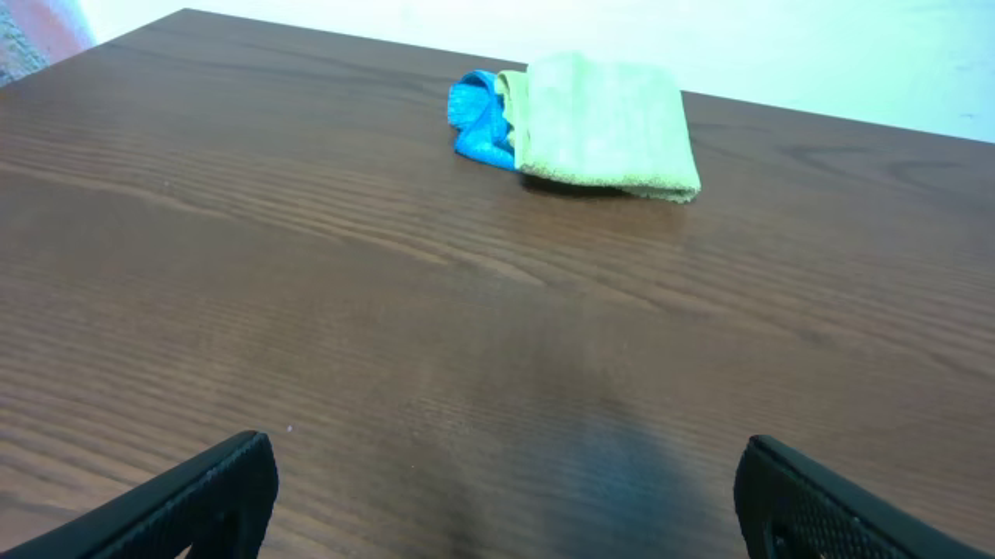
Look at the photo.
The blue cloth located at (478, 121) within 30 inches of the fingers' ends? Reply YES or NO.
YES
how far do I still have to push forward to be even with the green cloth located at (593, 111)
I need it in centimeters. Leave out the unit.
33.7
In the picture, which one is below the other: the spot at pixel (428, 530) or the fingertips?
the spot at pixel (428, 530)
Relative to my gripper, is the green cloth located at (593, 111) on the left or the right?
right
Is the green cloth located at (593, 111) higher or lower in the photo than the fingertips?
higher
